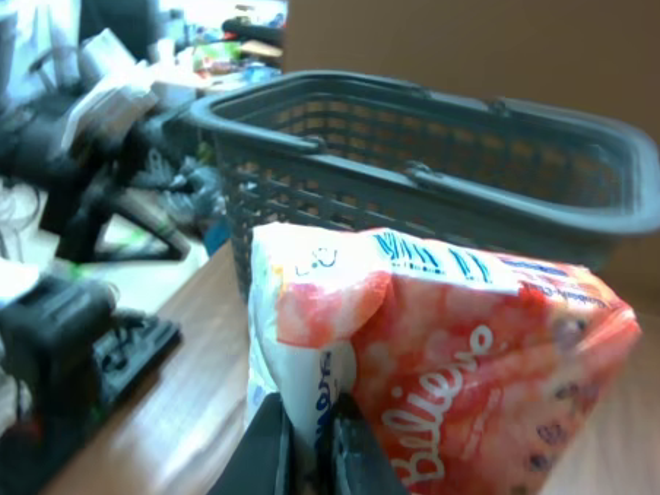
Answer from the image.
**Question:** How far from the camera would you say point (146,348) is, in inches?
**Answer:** 21.3 inches.

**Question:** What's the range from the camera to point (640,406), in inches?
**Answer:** 21.8 inches.

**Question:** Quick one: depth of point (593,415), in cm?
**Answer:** 53.6 centimeters.

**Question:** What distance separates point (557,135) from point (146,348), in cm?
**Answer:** 54.2 centimeters.

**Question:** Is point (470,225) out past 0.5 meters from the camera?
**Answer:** No.

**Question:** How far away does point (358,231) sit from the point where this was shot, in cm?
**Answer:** 43.4 centimeters.

